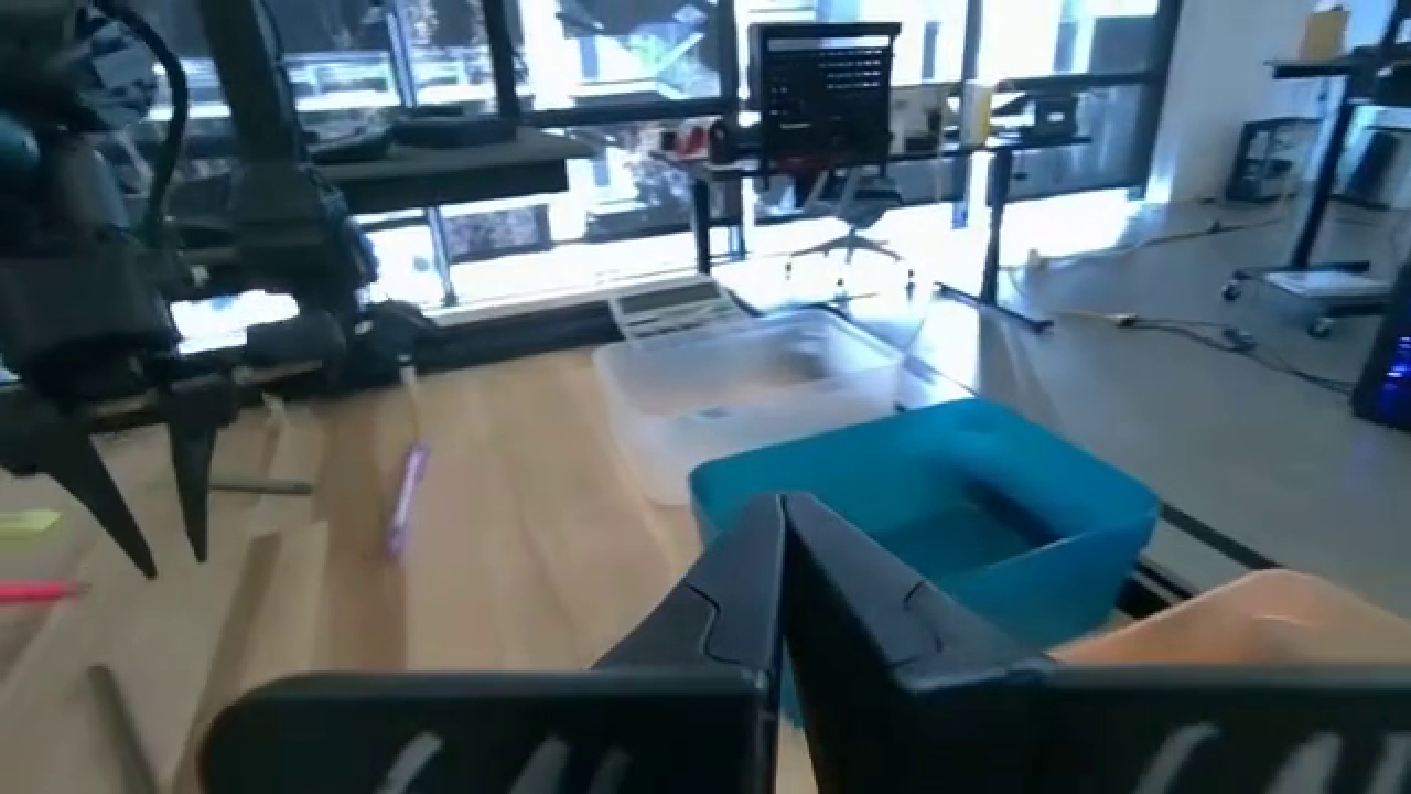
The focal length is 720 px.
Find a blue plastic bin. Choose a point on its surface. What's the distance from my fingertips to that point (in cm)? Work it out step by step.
Where the fingertips would meet: at (788, 521), depth ≈ 10.9 cm
Blue plastic bin: at (968, 497), depth ≈ 41.1 cm
Ahead = object depth - fingertip depth = 41.1 - 10.9 = 30.2 cm
Right of the fingertips ≈ 13.3 cm
Down from the fingertips ≈ 3.8 cm
Straight-line distance = √(ahead² + right² + down²) = √(30.2² + 13.3² + 3.8²) = 33.2 cm
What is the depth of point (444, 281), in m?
3.721
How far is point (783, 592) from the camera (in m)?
0.082
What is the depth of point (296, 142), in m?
0.566
